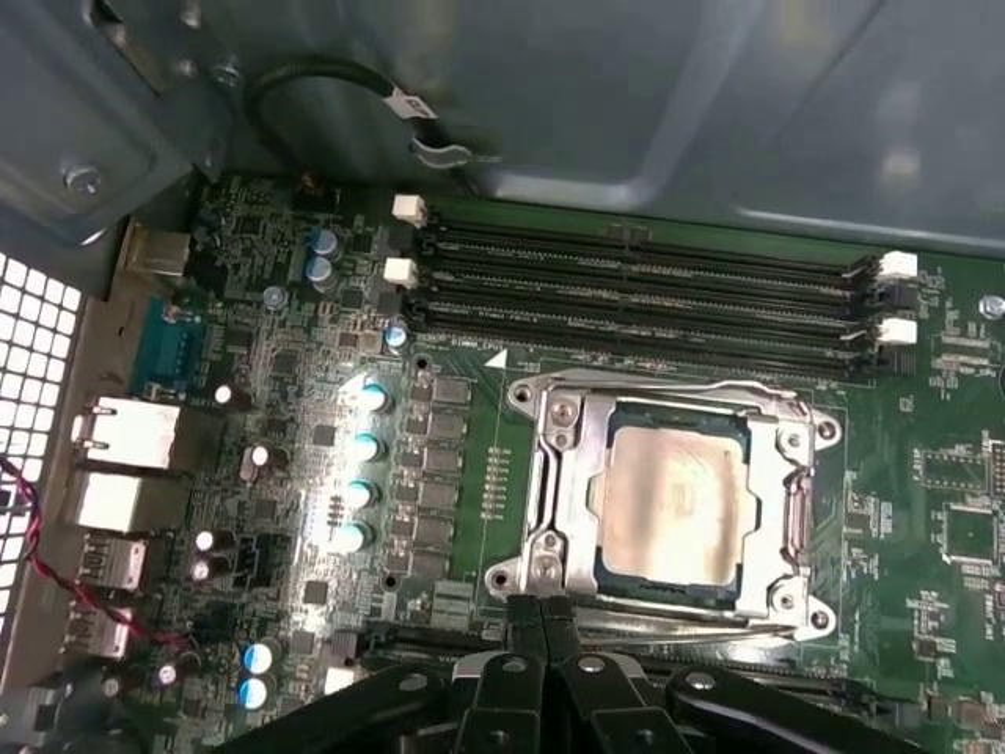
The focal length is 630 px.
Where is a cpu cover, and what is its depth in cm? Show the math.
Pixel: (570, 472)
Endpoints: (657, 643), (675, 383)
Size in pixels = √((675 − 657)² + (643 − 383)²) = 261 px
True size ≈ 7.6 cm
Depth = focal length × true size / size in pixels = 630 × 7.6 / 261 = 18.3 cm
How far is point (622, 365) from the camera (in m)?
0.193
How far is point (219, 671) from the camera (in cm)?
17.8
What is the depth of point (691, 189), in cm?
18.6
